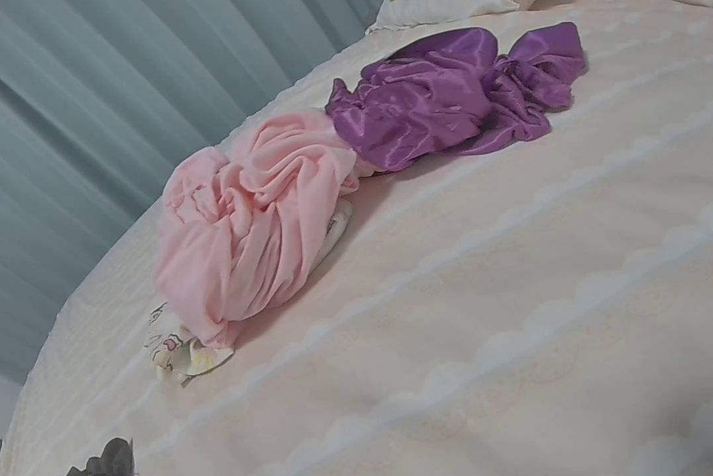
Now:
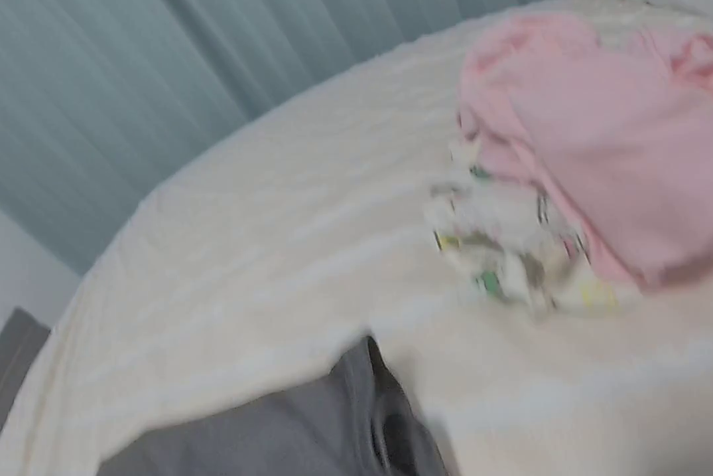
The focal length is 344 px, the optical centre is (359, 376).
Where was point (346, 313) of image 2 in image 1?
[127, 402]
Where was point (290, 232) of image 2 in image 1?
[119, 344]
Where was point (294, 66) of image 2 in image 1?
[160, 163]
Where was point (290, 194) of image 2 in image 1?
[126, 310]
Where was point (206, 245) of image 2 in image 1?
[85, 359]
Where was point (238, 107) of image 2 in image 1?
[122, 210]
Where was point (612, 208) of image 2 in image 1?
[177, 316]
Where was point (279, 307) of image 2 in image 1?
[106, 403]
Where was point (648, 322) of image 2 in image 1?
[228, 370]
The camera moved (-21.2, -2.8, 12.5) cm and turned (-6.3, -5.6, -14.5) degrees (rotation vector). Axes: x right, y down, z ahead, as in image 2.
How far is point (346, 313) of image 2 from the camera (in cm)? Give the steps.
In image 1: (127, 402)
Lens distortion: too large to triangulate
Depth by eye: about 23.9 cm
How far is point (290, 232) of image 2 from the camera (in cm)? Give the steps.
In image 1: (119, 344)
Lens distortion: too large to triangulate
Depth by eye: about 34.5 cm
